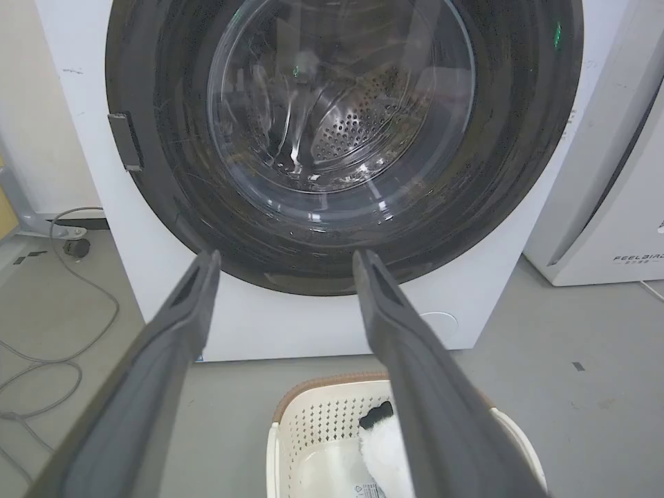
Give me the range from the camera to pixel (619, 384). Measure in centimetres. 69.3 centimetres
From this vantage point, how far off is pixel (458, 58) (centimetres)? 38.5 centimetres
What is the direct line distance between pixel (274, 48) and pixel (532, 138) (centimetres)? 30.8 centimetres
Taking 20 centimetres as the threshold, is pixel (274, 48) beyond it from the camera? Yes
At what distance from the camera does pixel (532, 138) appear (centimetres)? 39.8 centimetres
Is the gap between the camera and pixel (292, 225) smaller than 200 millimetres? No
